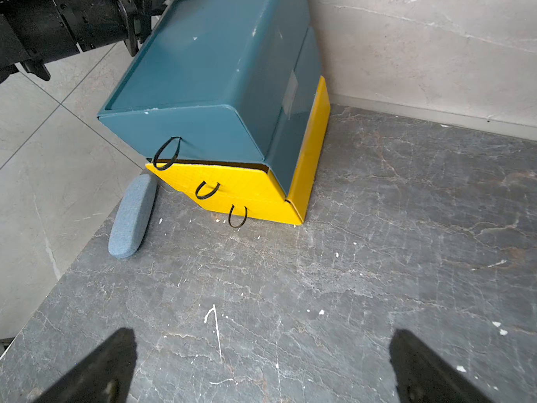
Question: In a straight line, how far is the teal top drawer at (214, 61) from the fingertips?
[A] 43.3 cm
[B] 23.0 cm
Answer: [B] 23.0 cm

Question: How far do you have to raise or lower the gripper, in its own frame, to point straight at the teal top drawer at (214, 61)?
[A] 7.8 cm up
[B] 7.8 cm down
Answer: [A] 7.8 cm up

